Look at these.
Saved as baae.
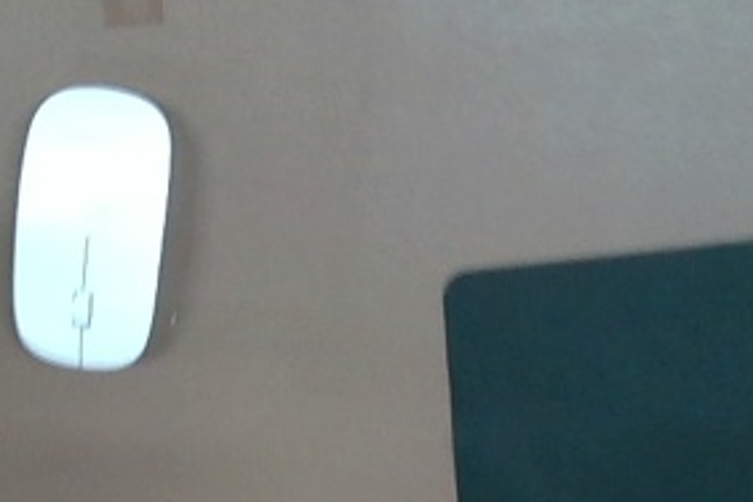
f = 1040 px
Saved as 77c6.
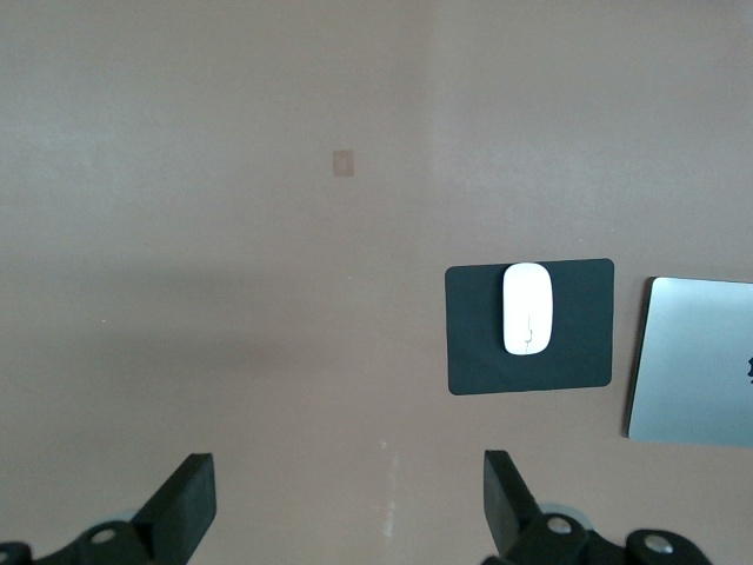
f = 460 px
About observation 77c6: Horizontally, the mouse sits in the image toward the right.
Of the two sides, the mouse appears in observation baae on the left.
